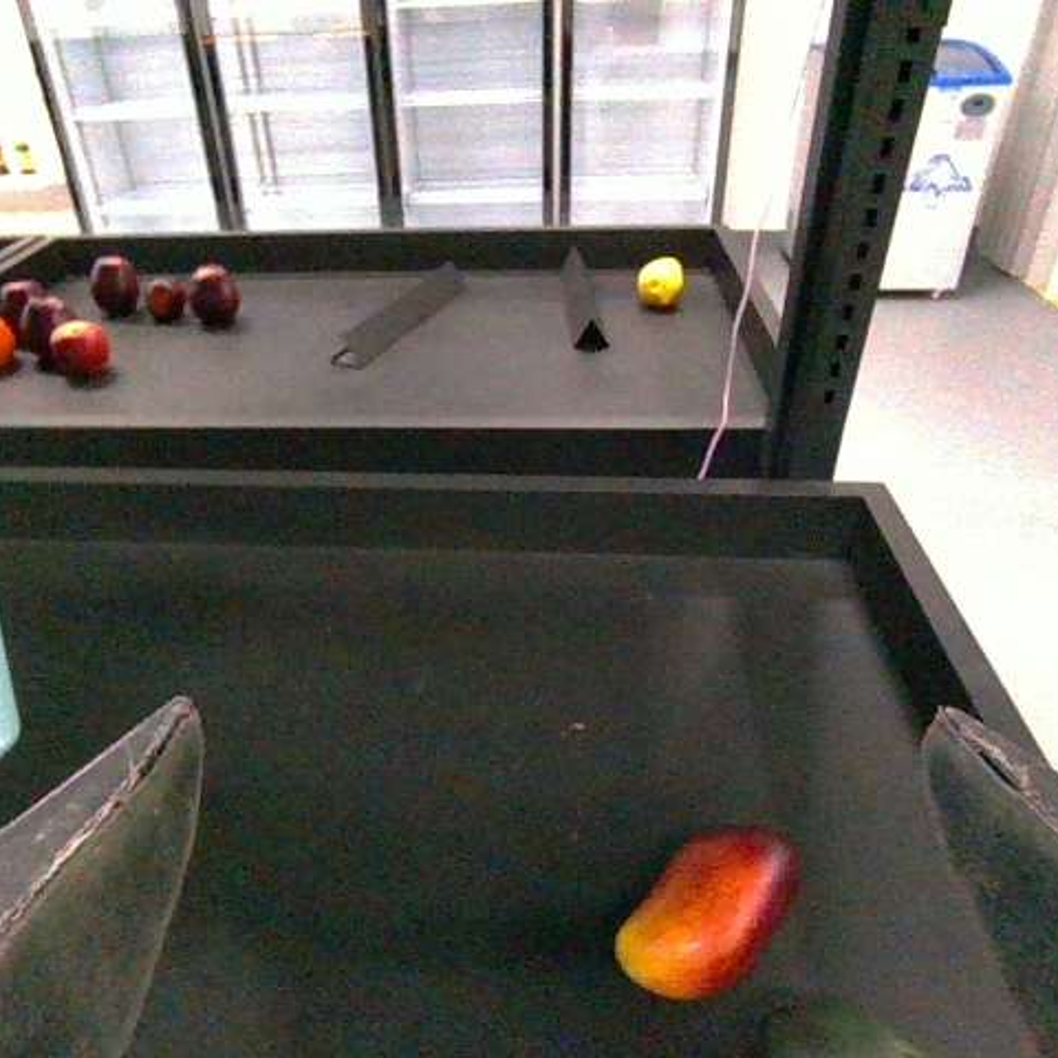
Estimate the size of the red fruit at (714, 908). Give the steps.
Physical size ≈ 11.3 cm
Endpoints: (653, 990), (772, 831)
Size in pixels = √((772 - 653)² + (990 - 831)²) = 199 px
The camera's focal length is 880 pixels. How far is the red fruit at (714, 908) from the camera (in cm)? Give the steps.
Distance = focal length × physical size / size in pixels = 880 × 11.3 / 199 = 50.0 cm
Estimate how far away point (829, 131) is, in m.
0.645
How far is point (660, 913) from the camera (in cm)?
46.5
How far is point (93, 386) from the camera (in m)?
1.137
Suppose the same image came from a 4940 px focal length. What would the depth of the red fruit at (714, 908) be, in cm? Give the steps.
Distance = focal length × physical size / size in pixels = 4940 × 11.3 / 199 = 280.5 cm
